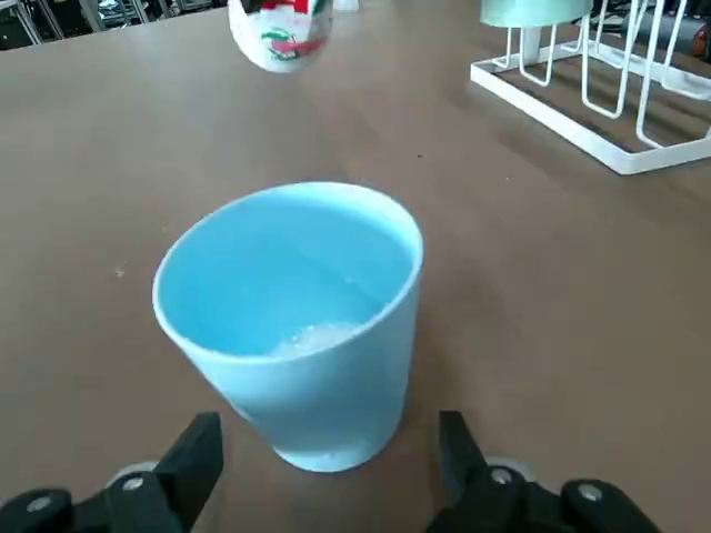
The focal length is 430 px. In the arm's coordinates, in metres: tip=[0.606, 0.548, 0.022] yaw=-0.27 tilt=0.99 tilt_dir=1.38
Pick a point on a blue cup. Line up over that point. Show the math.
Blue cup: at (284, 294)
Where the gripper would land: (339, 440)
Offset right in the picture: about -0.016 m
Offset up in the picture: about 0.038 m
Picture right, in the arm's axes = (cos(yaw), sin(yaw)) = (cos(-0.27), sin(-0.27)) = (0.964, -0.267)
Picture up, in the arm's axes = (-sin(yaw), cos(yaw)) = (0.267, 0.964)
Move = offset right * picture right + offset up * picture up = -0.016 * (0.964, -0.267) + 0.038 * (0.267, 0.964) = (-0.005, 0.041) m
Target = tip + move = (0.606, 0.548) + (-0.005, 0.041) = (0.601, 0.589) m
Length of the move = sqrt((-0.005)^2 + 0.041^2) = 0.041 m
Lined up before moving (within 0.02 m)? 0.041 >= 0.02, so no
